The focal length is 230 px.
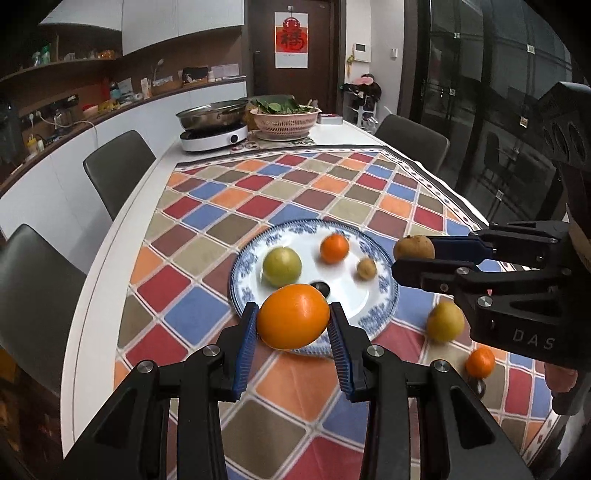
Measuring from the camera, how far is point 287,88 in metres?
1.88

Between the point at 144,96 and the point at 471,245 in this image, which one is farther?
the point at 144,96

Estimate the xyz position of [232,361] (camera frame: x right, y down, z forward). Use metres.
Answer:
(-0.022, 0.040, 0.074)

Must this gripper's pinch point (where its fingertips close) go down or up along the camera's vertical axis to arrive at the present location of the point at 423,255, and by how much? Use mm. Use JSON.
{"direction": "up", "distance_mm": 32}

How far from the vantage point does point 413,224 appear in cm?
38.7

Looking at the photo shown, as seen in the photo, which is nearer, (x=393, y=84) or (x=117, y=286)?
(x=117, y=286)

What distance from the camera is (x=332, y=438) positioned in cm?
15.7

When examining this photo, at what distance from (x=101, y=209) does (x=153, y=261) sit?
0.96m

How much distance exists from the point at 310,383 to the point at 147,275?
278 millimetres

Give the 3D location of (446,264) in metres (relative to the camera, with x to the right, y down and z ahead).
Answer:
(0.080, 0.007, 0.100)

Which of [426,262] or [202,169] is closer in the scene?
[426,262]

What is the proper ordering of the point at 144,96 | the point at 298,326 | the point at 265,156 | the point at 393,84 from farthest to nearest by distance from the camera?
the point at 393,84 → the point at 144,96 → the point at 265,156 → the point at 298,326

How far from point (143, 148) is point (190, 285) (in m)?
0.83

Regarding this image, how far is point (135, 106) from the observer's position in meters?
1.16

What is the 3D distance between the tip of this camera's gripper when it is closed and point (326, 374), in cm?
12.4

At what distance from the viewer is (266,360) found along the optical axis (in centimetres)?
21.9

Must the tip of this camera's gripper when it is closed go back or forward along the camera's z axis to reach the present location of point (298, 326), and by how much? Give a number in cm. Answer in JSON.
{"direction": "back", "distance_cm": 3.1}

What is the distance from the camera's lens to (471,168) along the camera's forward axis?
42.65 inches

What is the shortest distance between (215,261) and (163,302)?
0.322 ft

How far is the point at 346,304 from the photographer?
26.6 centimetres

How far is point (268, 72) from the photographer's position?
172.4 cm

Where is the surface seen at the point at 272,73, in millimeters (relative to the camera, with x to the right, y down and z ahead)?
(-204, -1756, 1733)

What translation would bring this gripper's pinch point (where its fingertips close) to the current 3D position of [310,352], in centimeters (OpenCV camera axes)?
(1.8, 6.7, 8.3)

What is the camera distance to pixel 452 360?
20.0cm

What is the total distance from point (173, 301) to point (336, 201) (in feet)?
1.11

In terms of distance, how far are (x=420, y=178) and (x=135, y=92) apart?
2.25 metres

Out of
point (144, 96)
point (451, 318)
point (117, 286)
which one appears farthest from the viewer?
point (144, 96)
